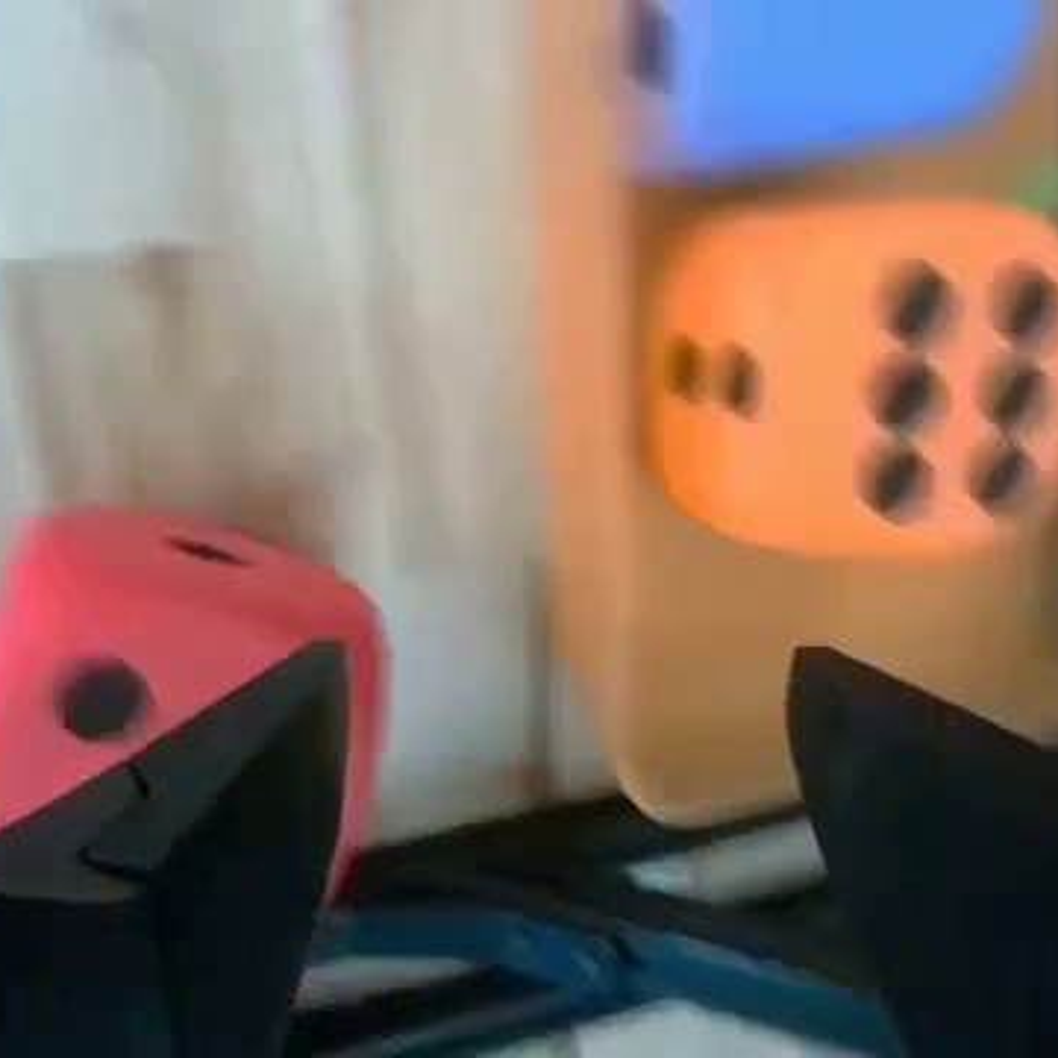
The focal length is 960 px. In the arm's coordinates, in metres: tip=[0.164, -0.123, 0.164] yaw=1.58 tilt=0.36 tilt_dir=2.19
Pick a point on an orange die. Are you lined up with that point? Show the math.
Orange die: pixel (874, 371)
Spot straight below the gripper: (348, 524)
Offset right in the picture ≈ 0.099 m
Offset up in the picture ≈ 0.040 m
Picture right, in the arm's axes = (cos(yaw), sin(yaw)) = (cos(1.58), sin(1.58)) = (-0.009, 1.000)
Picture up, in the arm's axes = (-sin(yaw), cos(yaw)) = (-1.000, -0.009)
Move = offset right × picture right + offset up × picture up = 0.099 × (-0.009, 1.000) + 0.040 × (-1.000, -0.009) = (-0.041, 0.099) m
New position = tip + move = (0.164, -0.123) + (-0.041, 0.099) = (0.123, -0.024) m
Distance to move = √((-0.041)² + 0.099²) = 0.107 m
Lined up (within 0.02 m)? 0.107 ≥ 0.02, so no
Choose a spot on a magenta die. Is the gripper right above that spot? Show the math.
Magenta die: pixel (136, 692)
Spot straight below the gripper: (348, 524)
Offset right in the picture ≈ -0.052 m
Offset up in the picture ≈ -0.020 m
Picture right, in the arm's axes = (cos(yaw), sin(yaw)) = (cos(1.58), sin(1.58)) = (-0.009, 1.000)
Picture up, in the arm's axes = (-sin(yaw), cos(yaw)) = (-1.000, -0.009)
Move = offset right × picture right + offset up × picture up = -0.052 × (-0.009, 1.000) + (-0.020) × (-1.000, -0.009) = (0.020, -0.052) m
New position = tip + move = (0.164, -0.123) + (0.020, -0.052) = (0.184, -0.175) m
Distance to move = √(0.020² + (-0.052)²) = 0.056 m
Lined up (within 0.02 m)? 0.056 ≥ 0.02, so no
